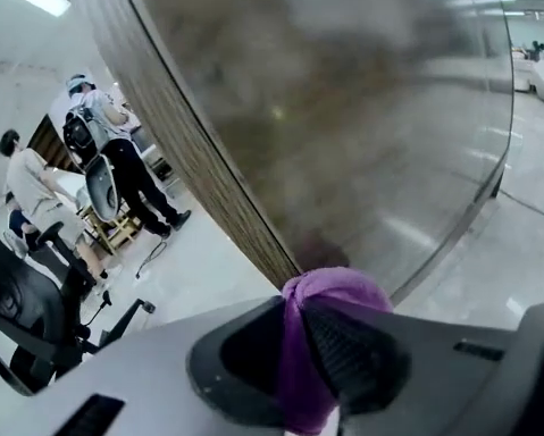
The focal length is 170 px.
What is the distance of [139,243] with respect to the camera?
66.83 inches

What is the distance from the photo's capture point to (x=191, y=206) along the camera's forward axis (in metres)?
1.74

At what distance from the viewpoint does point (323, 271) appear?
4.28 inches

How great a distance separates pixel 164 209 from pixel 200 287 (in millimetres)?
933

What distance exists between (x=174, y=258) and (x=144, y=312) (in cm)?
39.2

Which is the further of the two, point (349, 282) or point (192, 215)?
point (192, 215)

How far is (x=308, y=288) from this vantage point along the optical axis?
103 mm

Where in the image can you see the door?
[352, 93]

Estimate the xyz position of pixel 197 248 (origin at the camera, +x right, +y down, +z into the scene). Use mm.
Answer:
(-473, 190, 1042)

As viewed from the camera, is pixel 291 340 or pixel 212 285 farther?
pixel 212 285

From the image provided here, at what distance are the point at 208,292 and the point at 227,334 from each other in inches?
29.57

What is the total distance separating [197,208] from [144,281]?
2.636 ft

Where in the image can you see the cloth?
(302, 377)

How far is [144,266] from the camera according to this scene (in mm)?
1204

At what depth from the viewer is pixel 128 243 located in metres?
1.94

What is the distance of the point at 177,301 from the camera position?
29.32 inches

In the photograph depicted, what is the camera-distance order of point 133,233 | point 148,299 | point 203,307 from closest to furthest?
point 203,307, point 148,299, point 133,233

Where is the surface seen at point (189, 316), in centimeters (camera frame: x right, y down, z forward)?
(-35.8, 41.7, 64.8)

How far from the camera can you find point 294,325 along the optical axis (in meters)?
0.10
